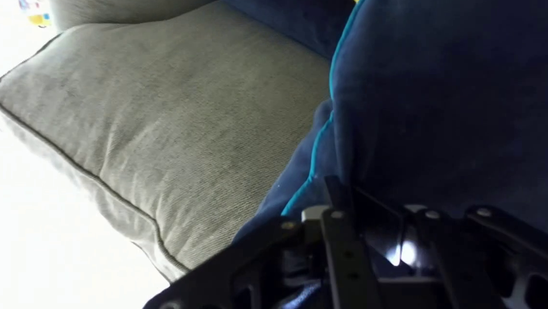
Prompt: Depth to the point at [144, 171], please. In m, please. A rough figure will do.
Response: Approximately 0.50 metres.

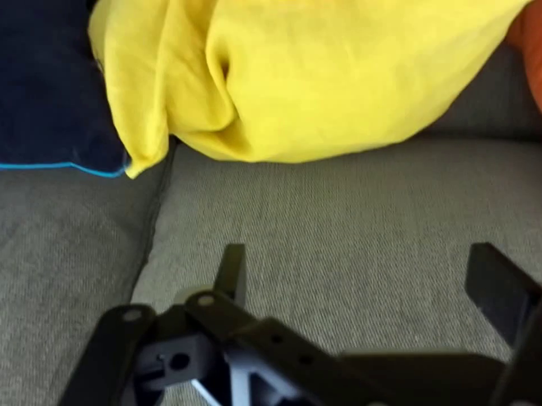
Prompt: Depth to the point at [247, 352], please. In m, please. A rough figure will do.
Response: Approximately 0.09 metres.

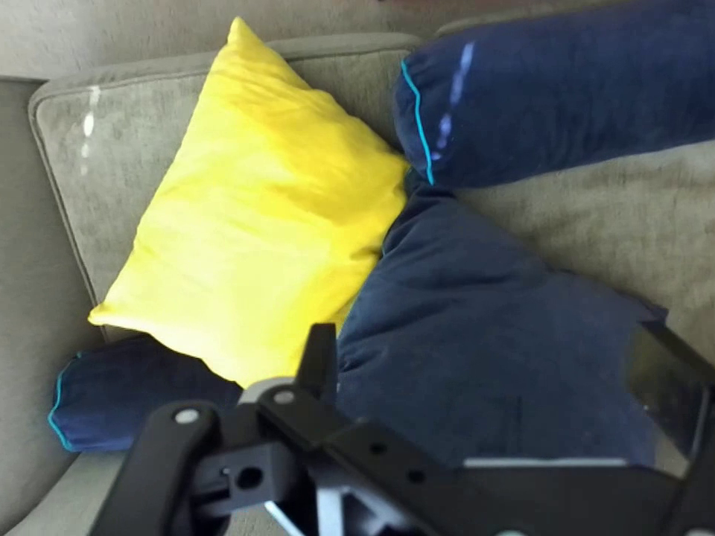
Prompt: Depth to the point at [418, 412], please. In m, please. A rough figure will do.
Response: Approximately 0.53 metres.

